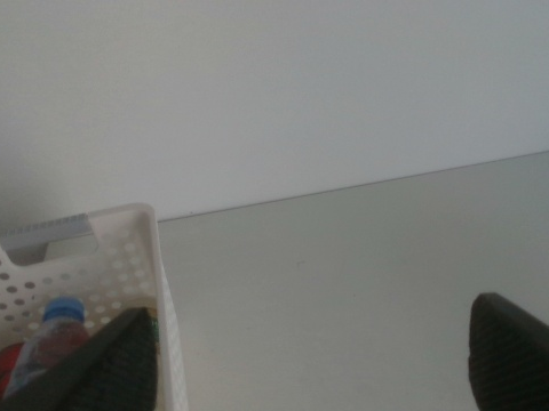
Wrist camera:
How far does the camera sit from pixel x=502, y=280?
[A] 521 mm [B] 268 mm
A
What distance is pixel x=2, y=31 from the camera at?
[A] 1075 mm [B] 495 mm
B
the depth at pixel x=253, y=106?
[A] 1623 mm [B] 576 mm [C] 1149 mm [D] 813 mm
B
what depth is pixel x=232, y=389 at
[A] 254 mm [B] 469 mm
B
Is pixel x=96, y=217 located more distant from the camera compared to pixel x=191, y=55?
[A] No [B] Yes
A
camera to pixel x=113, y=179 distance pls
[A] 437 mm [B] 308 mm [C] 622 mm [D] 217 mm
C
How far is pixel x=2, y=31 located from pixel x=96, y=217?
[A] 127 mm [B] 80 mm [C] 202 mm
C
